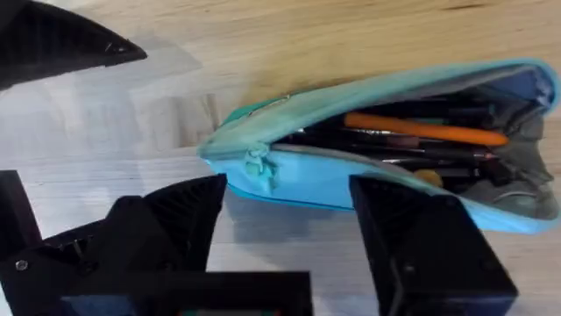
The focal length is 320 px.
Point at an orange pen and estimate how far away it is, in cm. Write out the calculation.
Position in the image: (425, 128)
Edges: (345, 119), (508, 140)
Span in the image = √((508 - 345)² + (140 - 119)²) = 164 px
Real span ≈ 11.3 cm
Depth = focal length · real span / span in the image = 320 · 11.3 / 164 = 22.0 cm
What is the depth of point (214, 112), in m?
0.287
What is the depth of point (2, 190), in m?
0.188
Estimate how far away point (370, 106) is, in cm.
23.0
